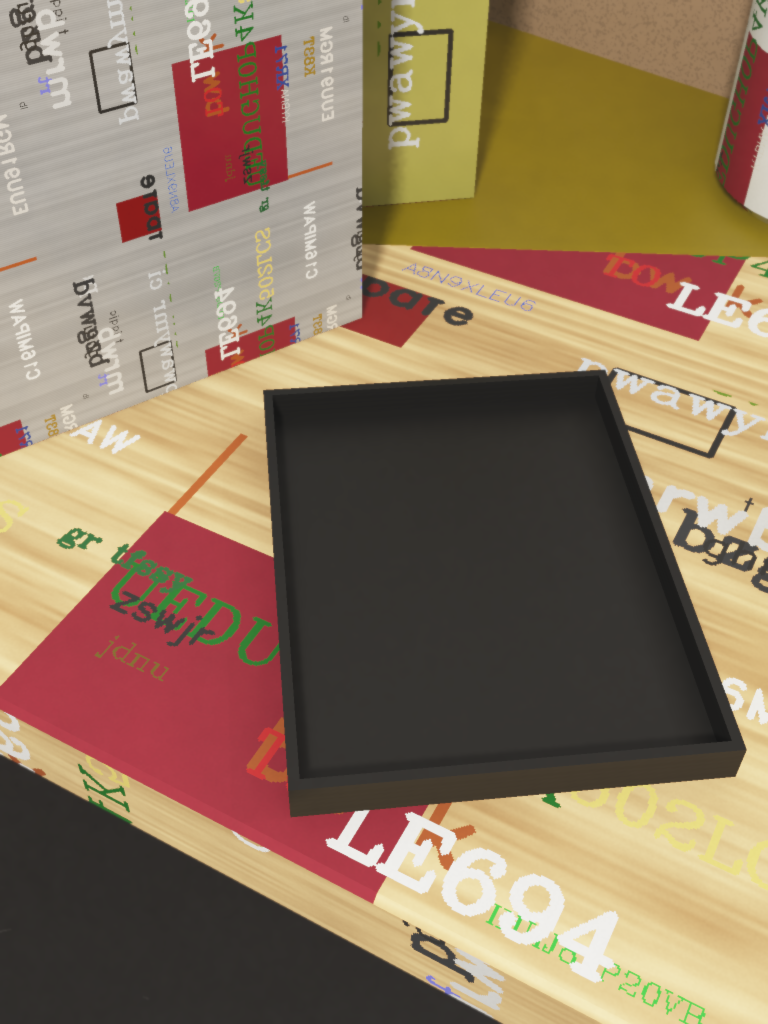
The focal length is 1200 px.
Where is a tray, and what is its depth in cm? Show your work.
Location: (479, 598)
Edge pixels: (276, 603), (682, 577)
Span in the image = √((682 − 276)² + (603 − 577)²) = 407 px
Actual span ≈ 10.8 cm
Depth = focal length × actual span / span in the image = 1200 × 10.8 / 407 = 31.8 cm
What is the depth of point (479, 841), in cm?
27.8
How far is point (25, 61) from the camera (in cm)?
29.3
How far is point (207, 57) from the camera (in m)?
0.320
